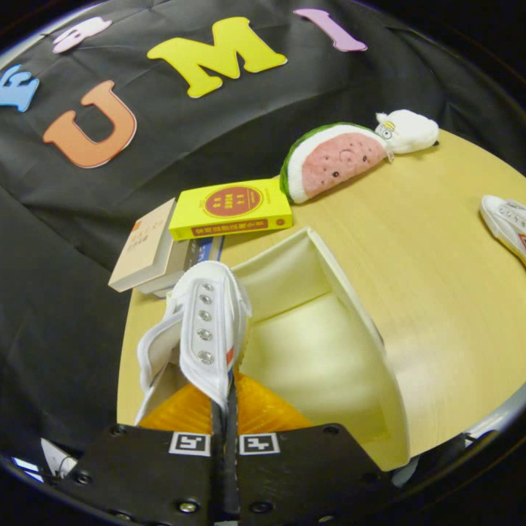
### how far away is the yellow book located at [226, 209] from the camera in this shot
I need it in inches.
19.7

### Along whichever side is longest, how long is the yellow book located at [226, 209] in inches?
10.2

